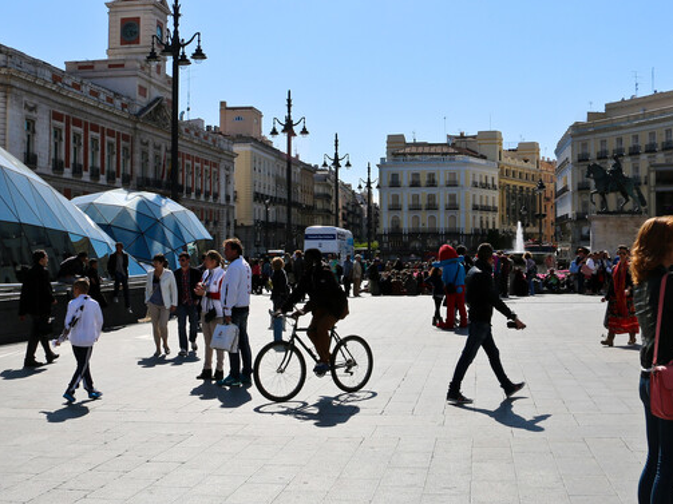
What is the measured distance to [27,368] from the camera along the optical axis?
12.1 meters

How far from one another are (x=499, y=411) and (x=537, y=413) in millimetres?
354

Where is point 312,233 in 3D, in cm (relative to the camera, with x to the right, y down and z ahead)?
(-128, -99, 4728)

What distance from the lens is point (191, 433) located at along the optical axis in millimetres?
7675

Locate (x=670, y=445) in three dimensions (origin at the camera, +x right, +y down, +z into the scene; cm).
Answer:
(146, 85, 408)

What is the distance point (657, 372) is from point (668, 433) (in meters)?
0.29

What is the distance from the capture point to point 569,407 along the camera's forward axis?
8.90 meters

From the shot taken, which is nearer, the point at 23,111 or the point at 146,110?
the point at 23,111

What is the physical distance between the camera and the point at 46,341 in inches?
498

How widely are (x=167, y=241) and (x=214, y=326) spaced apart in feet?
72.5

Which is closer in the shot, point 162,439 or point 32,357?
point 162,439

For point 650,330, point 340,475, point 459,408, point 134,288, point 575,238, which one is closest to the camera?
point 650,330

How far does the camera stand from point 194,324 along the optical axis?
1442 cm

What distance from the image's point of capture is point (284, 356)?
951cm

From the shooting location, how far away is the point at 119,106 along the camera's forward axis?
60.5m

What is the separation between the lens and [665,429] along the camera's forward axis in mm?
4103

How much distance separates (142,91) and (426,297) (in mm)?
38747

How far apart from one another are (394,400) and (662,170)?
34.6 meters

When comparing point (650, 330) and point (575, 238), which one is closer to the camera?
point (650, 330)

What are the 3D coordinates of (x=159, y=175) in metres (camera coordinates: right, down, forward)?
(-13.13, -5.67, 66.61)

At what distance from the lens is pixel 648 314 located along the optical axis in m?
4.27

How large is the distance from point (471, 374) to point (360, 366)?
1.99 meters

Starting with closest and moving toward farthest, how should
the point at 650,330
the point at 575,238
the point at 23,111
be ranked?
the point at 650,330, the point at 23,111, the point at 575,238
